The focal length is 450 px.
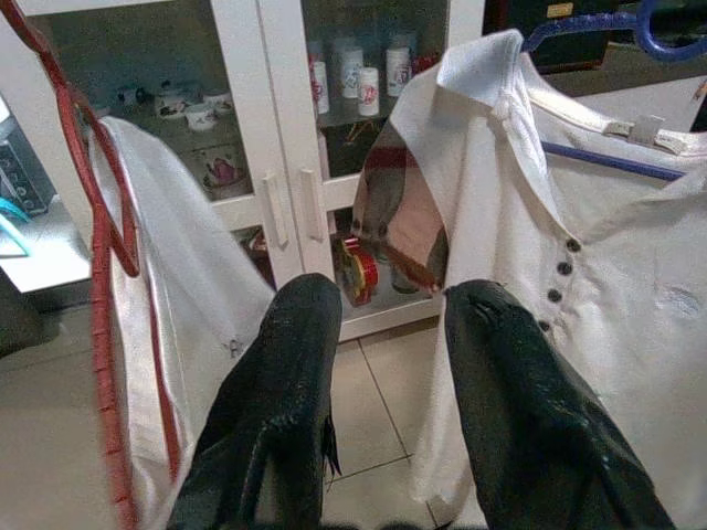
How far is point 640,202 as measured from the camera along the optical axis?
30.5 centimetres

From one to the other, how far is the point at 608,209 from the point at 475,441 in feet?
1.04

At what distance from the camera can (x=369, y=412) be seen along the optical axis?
0.98 metres

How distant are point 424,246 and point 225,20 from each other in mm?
426

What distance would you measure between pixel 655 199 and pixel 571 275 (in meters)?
0.08

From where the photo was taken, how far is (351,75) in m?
0.81

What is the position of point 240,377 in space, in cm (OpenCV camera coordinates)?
(-1.8, 1.7, 7.0)

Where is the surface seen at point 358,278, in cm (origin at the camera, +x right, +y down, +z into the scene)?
(0.4, 2.8, 102.5)

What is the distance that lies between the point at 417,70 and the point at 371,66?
0.09 metres

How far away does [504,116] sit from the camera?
0.34 meters

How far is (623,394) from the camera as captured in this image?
356 millimetres

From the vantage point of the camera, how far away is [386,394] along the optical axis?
1.01 meters

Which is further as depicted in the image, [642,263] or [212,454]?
[642,263]

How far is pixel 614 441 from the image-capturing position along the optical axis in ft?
0.20

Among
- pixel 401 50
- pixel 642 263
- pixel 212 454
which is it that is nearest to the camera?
pixel 212 454

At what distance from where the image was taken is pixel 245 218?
82.1 cm

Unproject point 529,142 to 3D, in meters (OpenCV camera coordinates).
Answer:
(0.130, -0.093, 0.335)

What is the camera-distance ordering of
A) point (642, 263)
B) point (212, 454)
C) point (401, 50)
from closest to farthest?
point (212, 454), point (642, 263), point (401, 50)

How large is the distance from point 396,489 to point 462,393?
0.88 metres

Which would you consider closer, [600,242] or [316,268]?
[600,242]

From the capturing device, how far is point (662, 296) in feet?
1.06

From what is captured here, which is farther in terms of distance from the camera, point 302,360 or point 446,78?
point 446,78

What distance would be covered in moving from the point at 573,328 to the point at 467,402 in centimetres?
31.9
